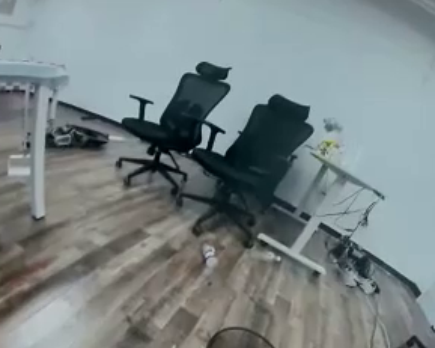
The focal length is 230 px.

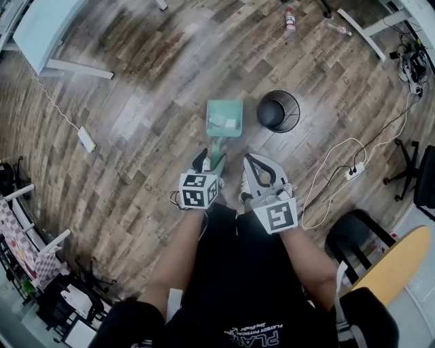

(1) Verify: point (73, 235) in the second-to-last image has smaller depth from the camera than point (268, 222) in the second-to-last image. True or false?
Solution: True.
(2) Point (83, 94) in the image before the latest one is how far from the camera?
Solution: It's roughly 3.80 m from the lens.
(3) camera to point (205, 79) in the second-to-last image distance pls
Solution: 2.18 m, roughly.
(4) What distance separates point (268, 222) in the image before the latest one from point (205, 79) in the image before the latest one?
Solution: About 1.46 m apart.
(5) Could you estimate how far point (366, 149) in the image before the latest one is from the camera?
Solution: Its depth is about 2.40 m.
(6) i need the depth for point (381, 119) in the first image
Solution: Point (381, 119) in the first image sits about 2.31 m away.
